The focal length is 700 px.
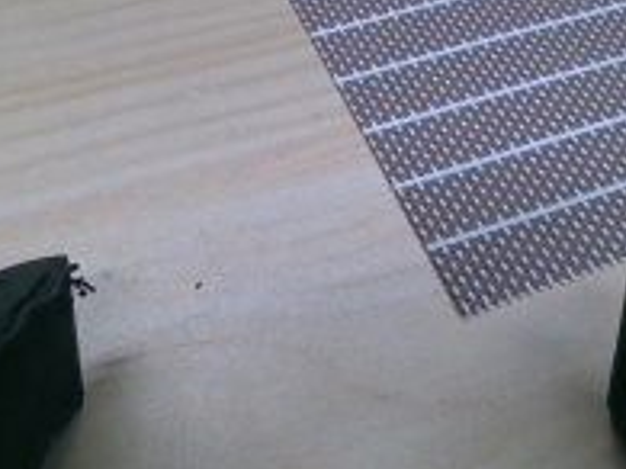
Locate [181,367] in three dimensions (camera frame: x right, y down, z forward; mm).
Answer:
(-20, 20, 102)

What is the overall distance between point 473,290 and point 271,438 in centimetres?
3.9

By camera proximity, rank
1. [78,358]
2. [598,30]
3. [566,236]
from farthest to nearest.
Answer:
[598,30] → [566,236] → [78,358]

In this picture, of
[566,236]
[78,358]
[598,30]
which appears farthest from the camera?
[598,30]

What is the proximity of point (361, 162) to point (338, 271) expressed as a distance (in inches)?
0.86

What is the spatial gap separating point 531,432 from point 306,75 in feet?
0.244

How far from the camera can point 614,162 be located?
0.124 m

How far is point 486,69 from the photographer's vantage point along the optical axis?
134mm

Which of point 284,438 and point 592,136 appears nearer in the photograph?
point 284,438

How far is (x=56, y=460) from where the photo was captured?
0.309ft

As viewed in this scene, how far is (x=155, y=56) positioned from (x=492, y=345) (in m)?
0.082

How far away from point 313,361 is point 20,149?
64 millimetres

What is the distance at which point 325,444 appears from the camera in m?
0.097

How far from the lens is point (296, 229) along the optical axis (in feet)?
0.376

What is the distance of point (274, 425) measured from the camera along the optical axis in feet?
0.321

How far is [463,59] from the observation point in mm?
135

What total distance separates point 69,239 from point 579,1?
11.0 centimetres

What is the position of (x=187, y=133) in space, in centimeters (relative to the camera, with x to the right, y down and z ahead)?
(-2.2, -1.8, 12.4)

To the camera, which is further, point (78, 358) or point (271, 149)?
point (271, 149)

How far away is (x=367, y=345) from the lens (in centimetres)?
10.5

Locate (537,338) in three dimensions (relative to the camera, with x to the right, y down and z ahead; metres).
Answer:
(0.034, 0.016, 0.106)

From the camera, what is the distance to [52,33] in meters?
0.136
